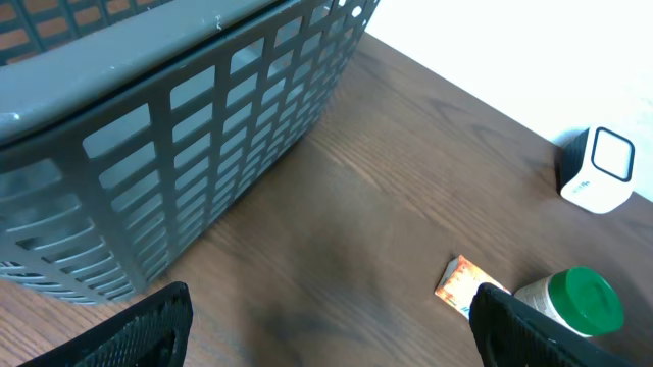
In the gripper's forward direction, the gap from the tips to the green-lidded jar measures 6.9 inches.
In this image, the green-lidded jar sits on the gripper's right.
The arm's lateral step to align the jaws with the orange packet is 5.9 inches right.
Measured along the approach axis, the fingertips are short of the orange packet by 8.4 inches.
